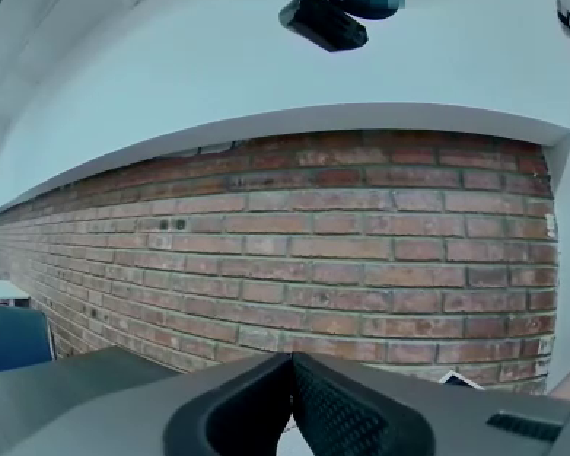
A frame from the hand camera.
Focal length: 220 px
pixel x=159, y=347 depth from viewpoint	569 millimetres.
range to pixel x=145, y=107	607 millimetres.
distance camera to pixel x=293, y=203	547 millimetres.
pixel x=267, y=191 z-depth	573 millimetres.
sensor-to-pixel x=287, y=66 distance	480 millimetres.
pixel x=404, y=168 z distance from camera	494 millimetres.
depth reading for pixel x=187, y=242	610 millimetres.
